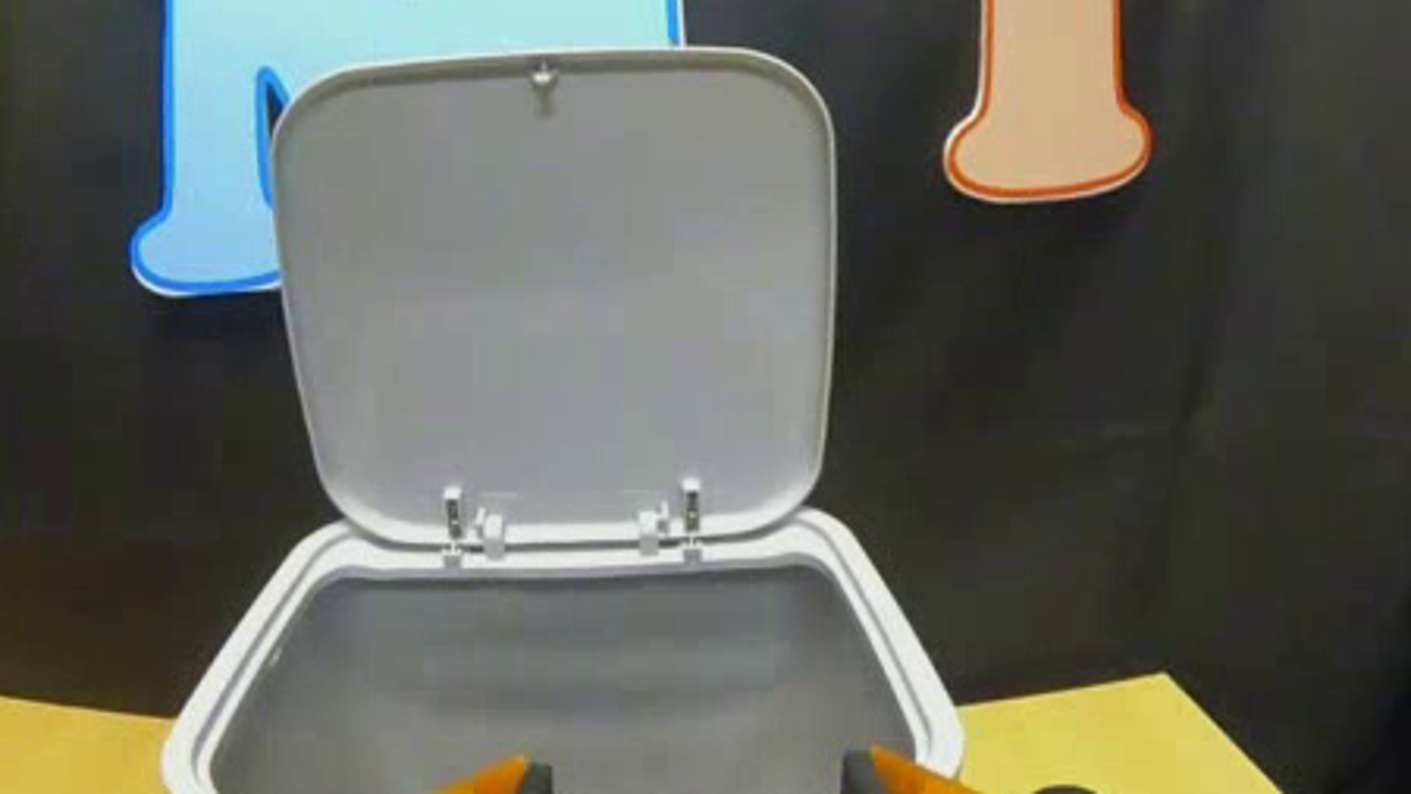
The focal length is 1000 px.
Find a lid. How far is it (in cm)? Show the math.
Pixel: (556, 214)
Endpoints: (287, 306), (832, 288)
Size in the image = √((832 - 287)² + (306 - 288)²) = 545 px
Actual size ≈ 18.8 cm
Distance = focal length · actual size / size in the image = 1000 · 18.8 / 545 = 34.5 cm
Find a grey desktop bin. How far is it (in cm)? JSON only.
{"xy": [569, 600], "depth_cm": 36.9}
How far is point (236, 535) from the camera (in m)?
0.578
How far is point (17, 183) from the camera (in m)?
0.509
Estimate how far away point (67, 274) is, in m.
0.526
